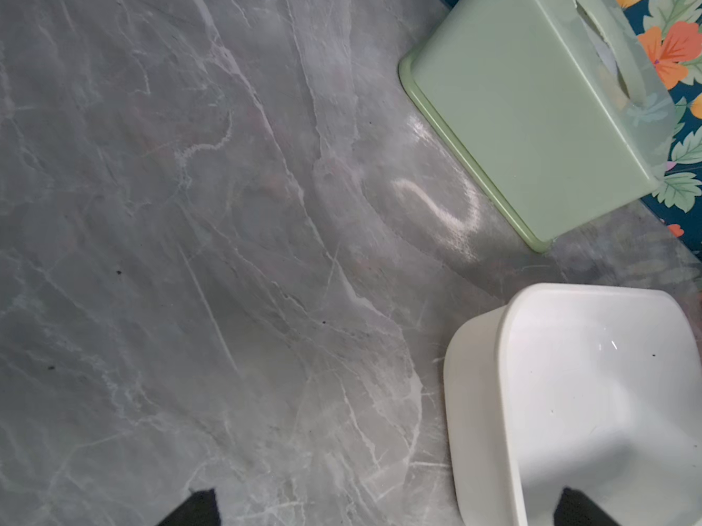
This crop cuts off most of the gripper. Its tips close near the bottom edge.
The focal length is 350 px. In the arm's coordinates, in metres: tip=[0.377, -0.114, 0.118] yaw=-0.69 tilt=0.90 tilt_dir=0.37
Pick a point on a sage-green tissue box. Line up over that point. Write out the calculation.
Sage-green tissue box: pixel (532, 81)
Spot straight below the gripper: (288, 467)
Gap right in the image ≈ 0.114 m
Gap up in the image ≈ 0.217 m
Image right, in the arm's axes = (cos(yaw), sin(yaw)) = (cos(-0.69), sin(-0.69)) = (0.771, -0.637)
Image up, in the arm's axes = (-sin(yaw), cos(yaw)) = (0.637, 0.771)
Move = gap right * image right + gap up * image up = 0.114 * (0.771, -0.637) + 0.217 * (0.637, 0.771) = (0.226, 0.095) m
Target = tip + move = (0.377, -0.114) + (0.226, 0.095) = (0.603, -0.019) m
Distance to move = sqrt(0.226^2 + 0.095^2) = 0.245 m
Lined up to begin with (within 0.02 m)? 0.245 >= 0.02, so no
